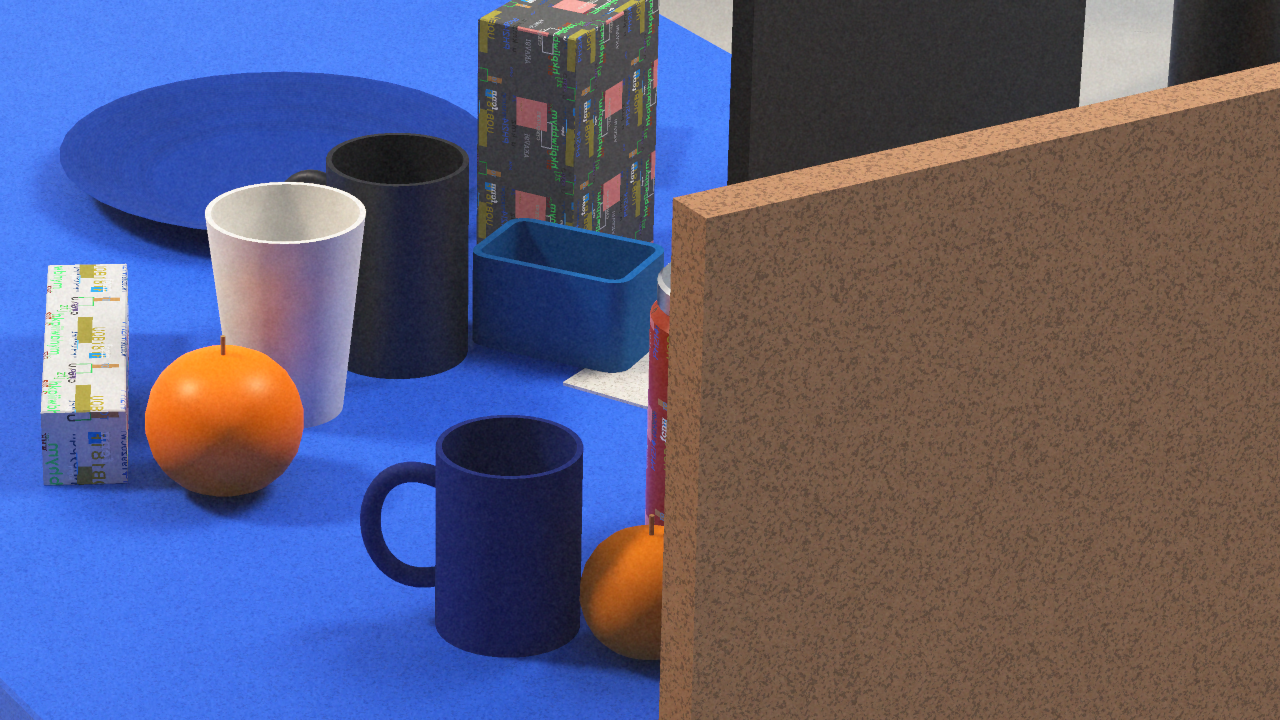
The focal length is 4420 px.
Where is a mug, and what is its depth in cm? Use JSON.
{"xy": [496, 534], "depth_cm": 208.7}
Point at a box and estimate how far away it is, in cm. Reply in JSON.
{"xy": [85, 375], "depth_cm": 229.5}
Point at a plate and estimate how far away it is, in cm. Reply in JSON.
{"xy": [239, 136], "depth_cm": 270.7}
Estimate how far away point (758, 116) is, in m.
1.62
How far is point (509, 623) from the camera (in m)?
2.11
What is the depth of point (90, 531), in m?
2.23
